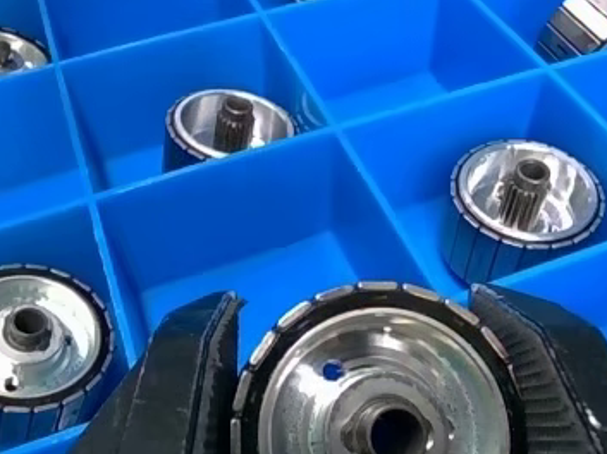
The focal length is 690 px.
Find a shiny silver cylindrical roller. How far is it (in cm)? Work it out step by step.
Pixel: (528, 203)
Edges: (442, 230), (591, 173)
Apparent span = √((591 − 442)² + (230 − 173)²) = 160 px
Physical span ≈ 3.4 cm
Depth = focal length × physical span / apparent span = 690 × 3.4 / 160 = 14.7 cm
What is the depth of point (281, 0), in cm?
21.2
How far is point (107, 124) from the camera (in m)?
0.173
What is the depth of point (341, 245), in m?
0.164
